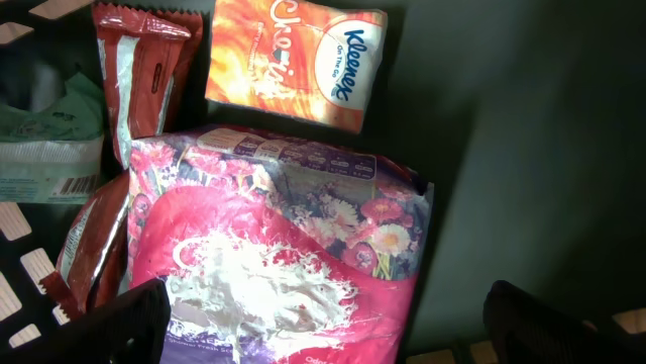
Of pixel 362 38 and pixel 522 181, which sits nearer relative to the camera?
pixel 362 38

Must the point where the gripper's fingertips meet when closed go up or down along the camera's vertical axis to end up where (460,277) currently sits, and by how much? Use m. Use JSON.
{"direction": "down", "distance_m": 0.021}

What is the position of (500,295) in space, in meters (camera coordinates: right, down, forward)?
(0.046, 0.030, 0.087)

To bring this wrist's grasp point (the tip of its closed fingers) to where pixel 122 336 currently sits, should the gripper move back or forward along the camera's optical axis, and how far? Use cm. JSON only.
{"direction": "back", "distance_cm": 2.0}

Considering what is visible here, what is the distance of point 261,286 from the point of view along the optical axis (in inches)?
5.35

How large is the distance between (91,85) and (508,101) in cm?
22.0

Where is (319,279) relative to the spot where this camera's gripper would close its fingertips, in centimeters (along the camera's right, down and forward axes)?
(-0.2, 0.5, 3.7)

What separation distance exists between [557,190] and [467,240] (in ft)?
0.170

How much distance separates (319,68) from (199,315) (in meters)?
0.120

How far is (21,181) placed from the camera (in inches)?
5.80

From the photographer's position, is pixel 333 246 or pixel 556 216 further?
pixel 556 216

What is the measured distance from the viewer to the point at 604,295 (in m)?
0.177

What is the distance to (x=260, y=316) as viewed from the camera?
0.140m

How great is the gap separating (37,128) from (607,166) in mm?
277

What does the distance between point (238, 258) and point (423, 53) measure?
0.425 feet

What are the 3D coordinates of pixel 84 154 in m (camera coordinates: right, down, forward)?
(-0.118, -0.014, 0.158)

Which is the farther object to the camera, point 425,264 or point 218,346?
point 425,264

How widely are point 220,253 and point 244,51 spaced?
0.087 metres

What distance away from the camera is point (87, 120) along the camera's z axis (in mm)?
168

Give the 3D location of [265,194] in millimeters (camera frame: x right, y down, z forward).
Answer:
(-24, 5, 129)

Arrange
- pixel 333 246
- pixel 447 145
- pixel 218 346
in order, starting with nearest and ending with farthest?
pixel 333 246 < pixel 218 346 < pixel 447 145

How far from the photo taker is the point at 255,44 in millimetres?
140

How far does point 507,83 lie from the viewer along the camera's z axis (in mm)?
160

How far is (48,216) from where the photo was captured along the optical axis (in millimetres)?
199

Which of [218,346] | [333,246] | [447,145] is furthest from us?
[447,145]

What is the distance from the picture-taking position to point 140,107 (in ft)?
0.513

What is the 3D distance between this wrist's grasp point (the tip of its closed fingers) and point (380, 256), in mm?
41
